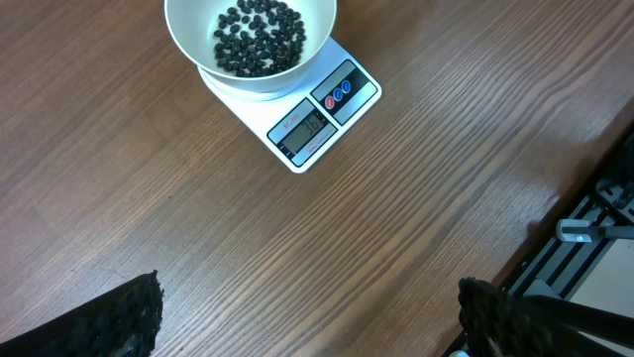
Input: What's the z-distance of the surface at (40, 133) from the camera?
Output: Seen from the camera, the surface at (40, 133) lies at a depth of 38.0 cm.
Input: Report the depth value at the surface at (52, 207).
Output: The picture puts the surface at (52, 207) at a depth of 36.7 cm.
Input: Let me know the depth of the surface at (320, 192).
Output: As far as I can tell, the surface at (320, 192) is 38.6 cm from the camera.
Input: What's the camera's distance to the surface at (479, 243)?
Output: The distance between the lens and the surface at (479, 243) is 38.7 cm.
Input: How far is the surface at (304, 173) from me, looking through this camera?
Output: As far as I can tell, the surface at (304, 173) is 38.8 cm from the camera.
Input: The surface at (105, 189) is how far from the camera?
Output: The estimated depth of the surface at (105, 189) from the camera is 37.3 cm.
Input: From the camera, how far is the surface at (186, 211)?
Output: The distance between the lens and the surface at (186, 211) is 37.3 cm.
